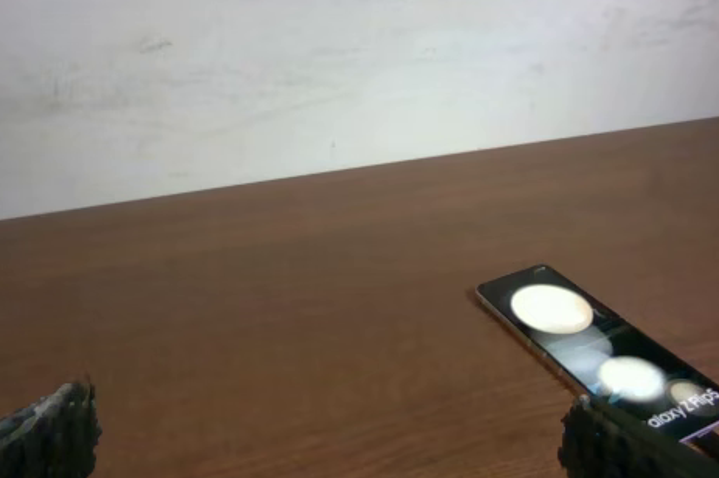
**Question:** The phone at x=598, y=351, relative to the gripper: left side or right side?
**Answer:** right

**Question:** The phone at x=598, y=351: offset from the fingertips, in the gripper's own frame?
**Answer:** 16.9 cm right, 13.7 cm down, 19.3 cm forward

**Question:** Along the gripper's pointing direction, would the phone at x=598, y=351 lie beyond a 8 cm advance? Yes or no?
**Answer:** Yes

